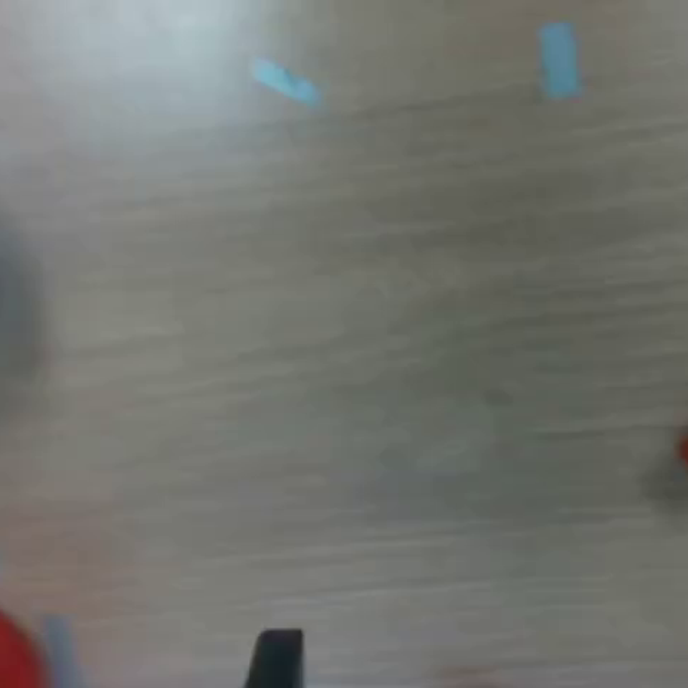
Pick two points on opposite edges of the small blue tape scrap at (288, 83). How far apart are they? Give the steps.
Physical span ≈ 2.5 cm
Edge pixels: (254, 66), (320, 99)
Span in pixels = √((320 - 254)² + (99 - 66)²) = 74 px
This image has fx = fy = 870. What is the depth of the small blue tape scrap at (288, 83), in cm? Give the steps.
Distance from the camera = focal length × physical span / span in pixels = 870 × 2.5 / 74 = 29.4 cm
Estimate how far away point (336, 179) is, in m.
0.310
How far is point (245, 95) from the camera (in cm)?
30.4
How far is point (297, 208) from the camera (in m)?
0.313
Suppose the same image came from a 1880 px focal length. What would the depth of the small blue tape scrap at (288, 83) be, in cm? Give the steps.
Distance from the camera = focal length × physical span / span in pixels = 1880 × 2.5 / 74 = 63.5 cm
